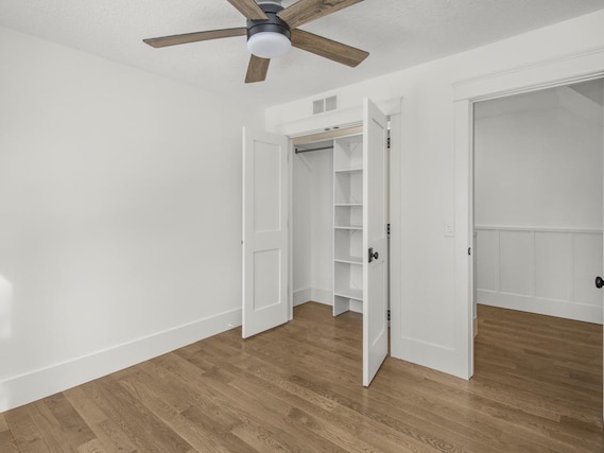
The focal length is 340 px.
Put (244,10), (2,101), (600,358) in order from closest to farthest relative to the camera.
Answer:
(244,10)
(2,101)
(600,358)

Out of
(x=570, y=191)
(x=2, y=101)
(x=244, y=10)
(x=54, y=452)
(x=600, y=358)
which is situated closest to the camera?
(x=244, y=10)

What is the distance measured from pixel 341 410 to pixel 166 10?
2.68m

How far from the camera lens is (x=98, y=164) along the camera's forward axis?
2650 mm

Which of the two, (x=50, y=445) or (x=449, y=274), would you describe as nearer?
(x=50, y=445)

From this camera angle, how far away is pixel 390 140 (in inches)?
118

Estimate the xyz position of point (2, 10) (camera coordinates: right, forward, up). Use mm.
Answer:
(-1788, 2011, 1293)

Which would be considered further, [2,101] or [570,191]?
[570,191]

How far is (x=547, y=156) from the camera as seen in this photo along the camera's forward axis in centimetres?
406

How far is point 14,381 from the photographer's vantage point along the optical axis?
88.6 inches

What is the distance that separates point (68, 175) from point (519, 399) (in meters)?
3.54

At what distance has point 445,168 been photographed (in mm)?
2705

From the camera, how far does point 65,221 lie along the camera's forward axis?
2478mm

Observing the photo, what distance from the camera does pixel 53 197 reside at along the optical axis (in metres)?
2.42

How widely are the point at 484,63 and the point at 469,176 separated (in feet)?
2.71

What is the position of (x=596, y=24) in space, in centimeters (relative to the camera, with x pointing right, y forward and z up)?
(179, 210, 123)

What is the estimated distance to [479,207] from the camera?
459 cm

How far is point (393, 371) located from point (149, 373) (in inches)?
76.6

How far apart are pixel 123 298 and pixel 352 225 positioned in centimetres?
266

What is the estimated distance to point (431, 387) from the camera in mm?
2468

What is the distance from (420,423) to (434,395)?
376 mm

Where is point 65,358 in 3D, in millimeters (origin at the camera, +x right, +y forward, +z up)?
(-1749, 2492, -971)

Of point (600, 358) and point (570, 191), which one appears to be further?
point (570, 191)
